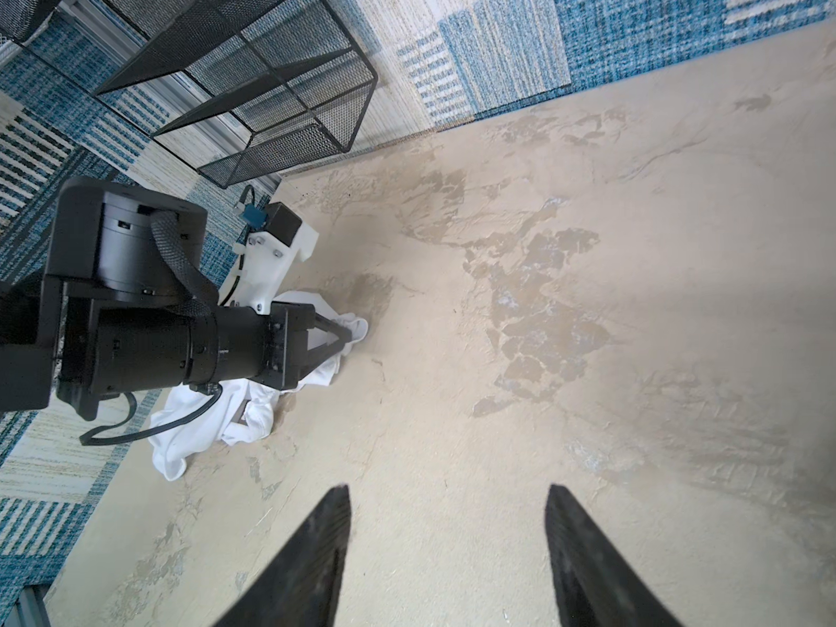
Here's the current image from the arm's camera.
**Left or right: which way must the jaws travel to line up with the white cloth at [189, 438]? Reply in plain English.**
With respect to the fingers, the white cloth at [189, 438] is located on the left.

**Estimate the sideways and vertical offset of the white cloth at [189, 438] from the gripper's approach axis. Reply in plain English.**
Aligning the claw with the white cloth at [189, 438] in the end effector's frame takes 11.0 in left and 8.2 in down.

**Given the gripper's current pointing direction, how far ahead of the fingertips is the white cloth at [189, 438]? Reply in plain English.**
The axial distance from the jaws to the white cloth at [189, 438] is 9.0 in.

